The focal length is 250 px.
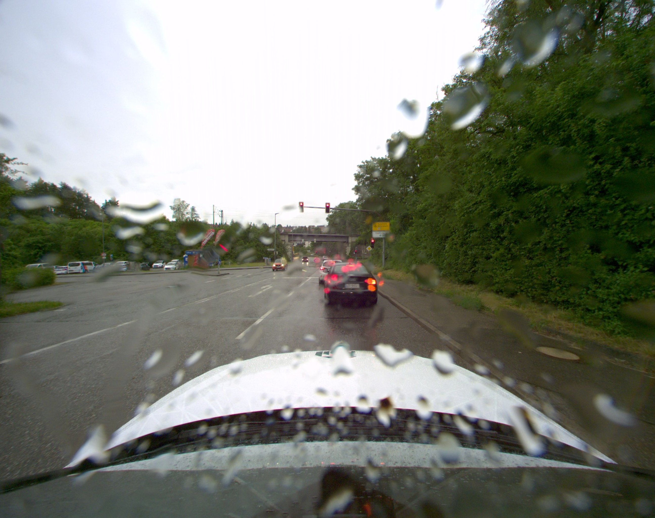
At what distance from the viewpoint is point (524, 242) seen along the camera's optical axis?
6694 millimetres

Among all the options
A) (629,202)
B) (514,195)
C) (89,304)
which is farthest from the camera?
(89,304)

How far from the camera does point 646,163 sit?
4.39 meters

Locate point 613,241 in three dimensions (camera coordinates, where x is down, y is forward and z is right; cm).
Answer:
(-30, 463, 531)

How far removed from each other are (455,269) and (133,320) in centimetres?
1108

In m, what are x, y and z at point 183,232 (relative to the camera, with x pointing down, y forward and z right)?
(-6.43, 63.48, -38.48)

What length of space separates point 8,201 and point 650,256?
15100mm

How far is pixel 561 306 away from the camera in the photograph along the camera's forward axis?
5666 mm

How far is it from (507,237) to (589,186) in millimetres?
2518

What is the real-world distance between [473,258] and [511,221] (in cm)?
234

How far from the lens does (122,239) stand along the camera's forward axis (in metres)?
55.6

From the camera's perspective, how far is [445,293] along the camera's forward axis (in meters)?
9.77

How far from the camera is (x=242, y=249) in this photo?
202 ft

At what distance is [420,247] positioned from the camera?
48.5ft

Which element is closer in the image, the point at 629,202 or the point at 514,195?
the point at 629,202

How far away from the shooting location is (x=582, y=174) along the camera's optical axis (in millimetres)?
5025

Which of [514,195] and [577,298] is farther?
[514,195]

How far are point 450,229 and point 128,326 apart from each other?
11902 mm

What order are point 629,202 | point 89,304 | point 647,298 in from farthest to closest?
1. point 89,304
2. point 629,202
3. point 647,298

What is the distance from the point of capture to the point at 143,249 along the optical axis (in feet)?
185

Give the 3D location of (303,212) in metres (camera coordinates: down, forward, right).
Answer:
(-4.17, 22.83, -2.66)

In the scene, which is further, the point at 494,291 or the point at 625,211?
the point at 494,291

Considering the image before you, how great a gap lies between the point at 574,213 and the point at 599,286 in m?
1.56
